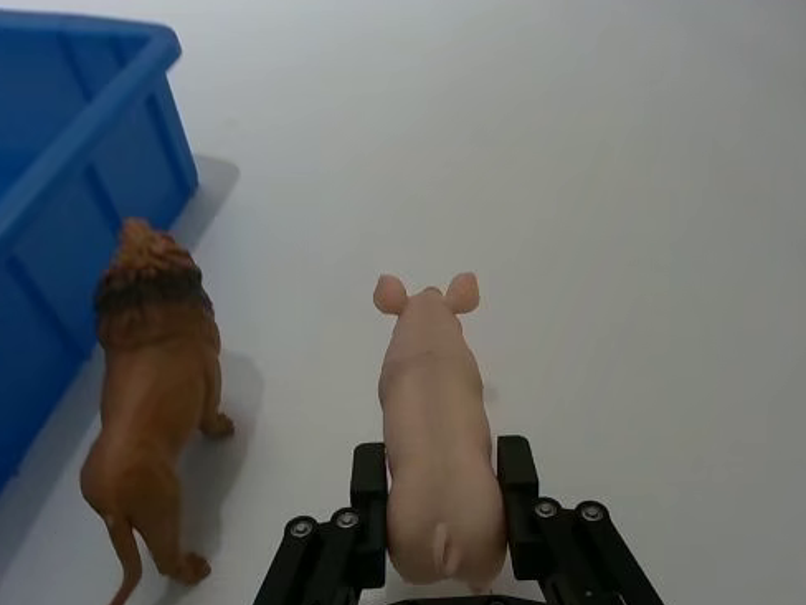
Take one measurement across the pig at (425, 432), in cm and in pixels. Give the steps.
Actual span: about 2.7 cm
Edge pixels: (383, 435), (490, 428)
Span in the image = sqrt((490 - 383)^2 + (435 - 428)^2) = 107 px
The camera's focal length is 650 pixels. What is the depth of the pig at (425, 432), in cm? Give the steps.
Depth = focal length * actual span / span in the image = 650 * 2.7 / 107 = 16.4 cm
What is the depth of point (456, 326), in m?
0.18
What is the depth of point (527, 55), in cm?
37.1
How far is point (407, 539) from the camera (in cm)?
14.7
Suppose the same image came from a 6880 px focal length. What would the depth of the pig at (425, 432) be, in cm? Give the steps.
Depth = focal length * actual span / span in the image = 6880 * 2.7 / 107 = 173.6 cm
